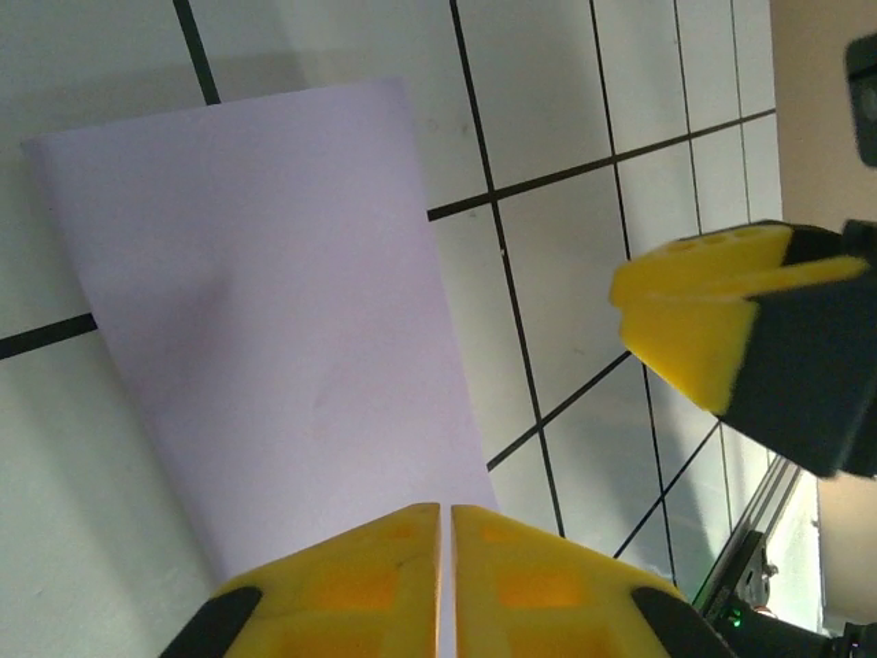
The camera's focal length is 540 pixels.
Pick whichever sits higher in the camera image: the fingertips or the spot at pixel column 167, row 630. The fingertips
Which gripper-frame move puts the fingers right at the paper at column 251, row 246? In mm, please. Left 51 millimetres, up 29 millimetres, forward 71 millimetres
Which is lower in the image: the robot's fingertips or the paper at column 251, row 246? The robot's fingertips
